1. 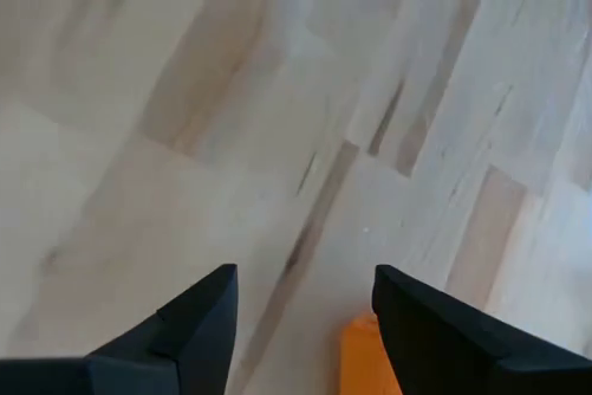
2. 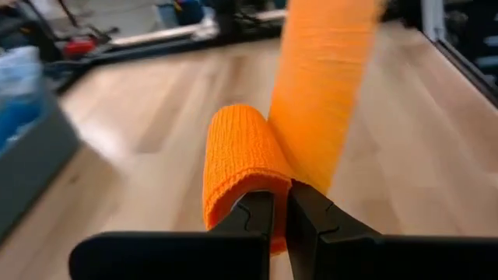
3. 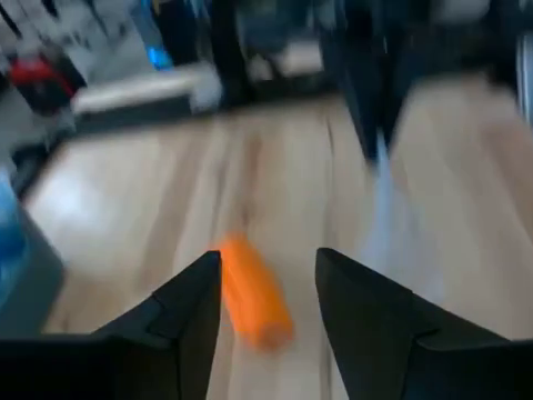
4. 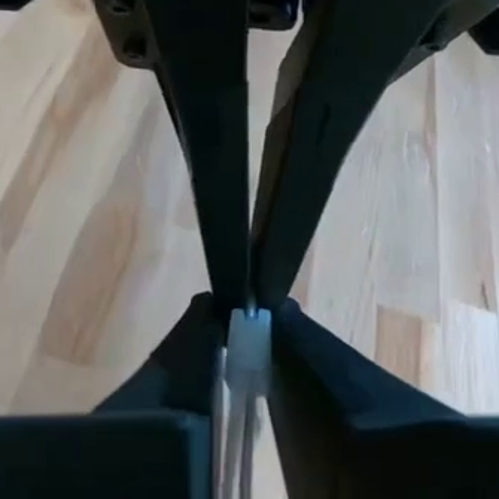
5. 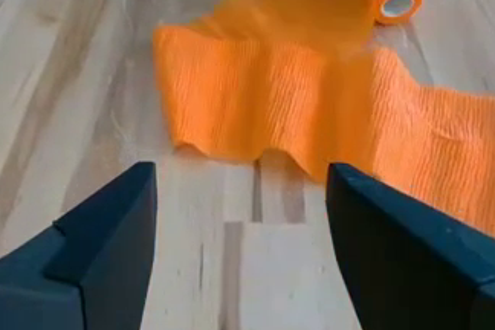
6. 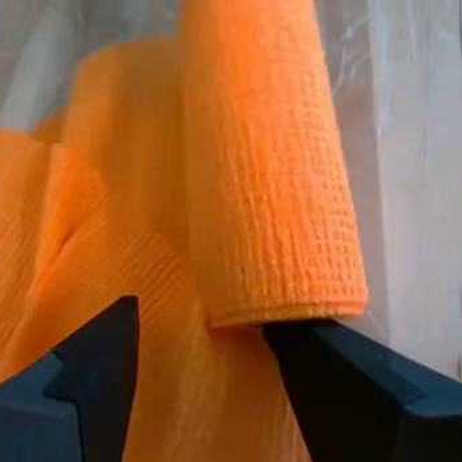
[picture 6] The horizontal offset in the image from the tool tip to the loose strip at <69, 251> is 4.2 centimeters to the left.
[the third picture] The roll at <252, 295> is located 22.0 centimeters from the end effector's fingertips.
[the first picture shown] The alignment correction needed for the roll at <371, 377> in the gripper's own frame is 3.0 centimeters to the right and 6.1 centimeters down.
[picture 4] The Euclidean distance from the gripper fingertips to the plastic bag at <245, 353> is 1.8 centimeters.
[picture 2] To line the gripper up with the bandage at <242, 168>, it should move 1.3 centimeters to the left and 1.6 centimeters up.
